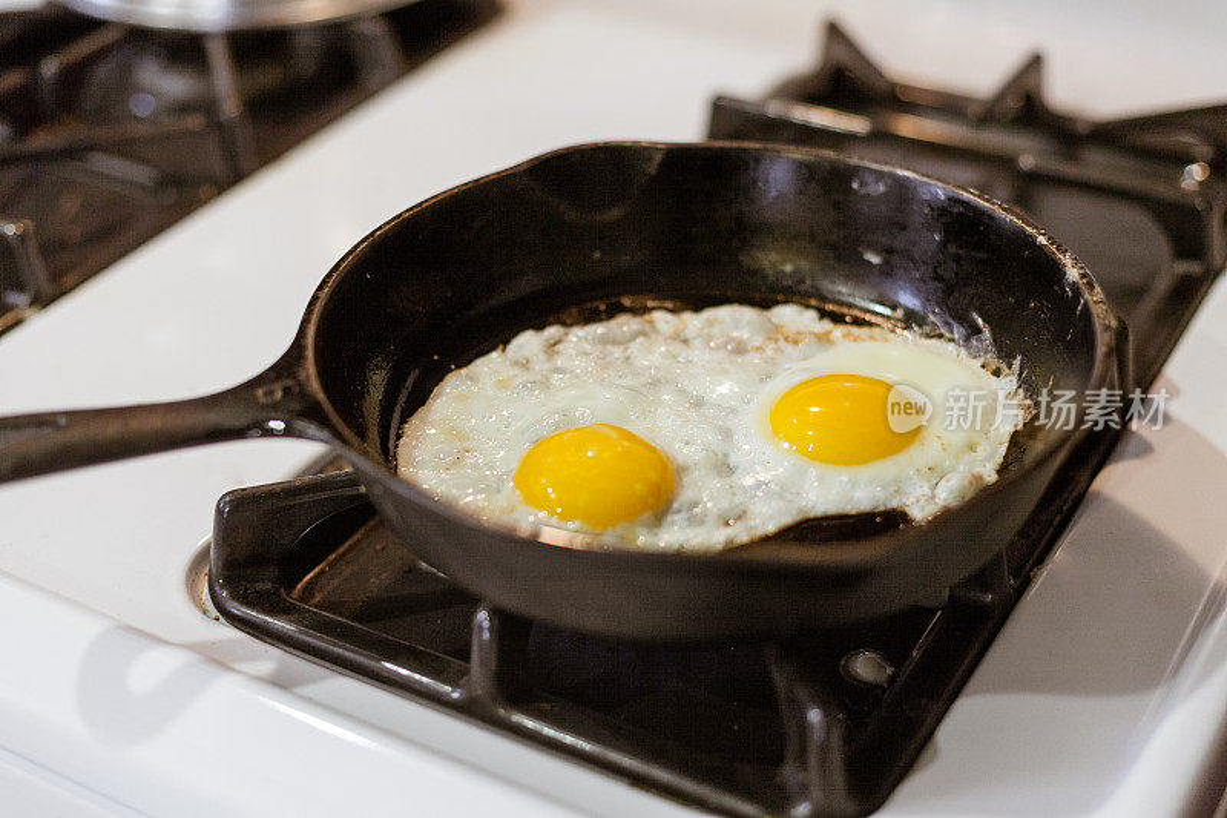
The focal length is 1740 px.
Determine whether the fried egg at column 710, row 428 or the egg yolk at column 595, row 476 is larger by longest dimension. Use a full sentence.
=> When sizing up the fried egg at column 710, row 428 and the egg yolk at column 595, row 476, the larger one is the fried egg.
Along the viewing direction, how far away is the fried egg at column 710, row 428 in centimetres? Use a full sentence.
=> The depth at the fried egg at column 710, row 428 is 47.0 centimeters.
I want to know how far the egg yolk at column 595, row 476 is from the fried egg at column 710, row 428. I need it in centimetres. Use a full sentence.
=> The distance of the egg yolk at column 595, row 476 from the fried egg at column 710, row 428 is about 4.7 centimeters.
